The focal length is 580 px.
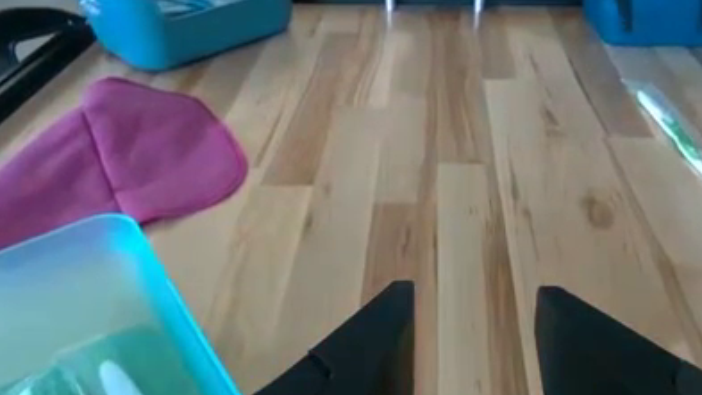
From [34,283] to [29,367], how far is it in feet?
0.163

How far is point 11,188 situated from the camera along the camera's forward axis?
0.412 metres

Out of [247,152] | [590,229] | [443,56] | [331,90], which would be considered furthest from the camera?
[443,56]

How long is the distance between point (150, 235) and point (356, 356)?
34.1 centimetres

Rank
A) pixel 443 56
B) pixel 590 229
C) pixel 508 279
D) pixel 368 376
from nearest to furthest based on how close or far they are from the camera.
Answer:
pixel 368 376
pixel 508 279
pixel 590 229
pixel 443 56

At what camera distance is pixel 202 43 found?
0.599 meters

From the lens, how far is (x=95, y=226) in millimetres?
295

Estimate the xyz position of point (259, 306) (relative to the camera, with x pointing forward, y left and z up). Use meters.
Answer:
(0.332, 0.050, -0.061)

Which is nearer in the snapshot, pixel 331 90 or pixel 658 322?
pixel 658 322

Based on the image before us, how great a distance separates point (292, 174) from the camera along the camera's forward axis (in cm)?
43.6

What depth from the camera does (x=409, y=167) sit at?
17.03 inches

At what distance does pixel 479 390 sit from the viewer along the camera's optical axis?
0.274 meters

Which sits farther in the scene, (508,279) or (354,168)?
(354,168)

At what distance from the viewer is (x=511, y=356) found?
11.31 inches

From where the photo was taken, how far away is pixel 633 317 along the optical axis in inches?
11.80

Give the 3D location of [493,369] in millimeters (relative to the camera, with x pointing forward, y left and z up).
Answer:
(282, -72, -87)

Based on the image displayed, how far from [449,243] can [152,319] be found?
17.6 cm

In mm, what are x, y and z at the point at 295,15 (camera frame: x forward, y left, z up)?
(708, 63, 216)

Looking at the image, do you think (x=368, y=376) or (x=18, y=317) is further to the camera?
(x=18, y=317)

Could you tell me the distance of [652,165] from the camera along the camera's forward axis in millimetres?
412

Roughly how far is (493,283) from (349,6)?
0.491 metres

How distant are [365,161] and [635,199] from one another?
19.8 cm

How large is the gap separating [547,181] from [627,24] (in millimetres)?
137
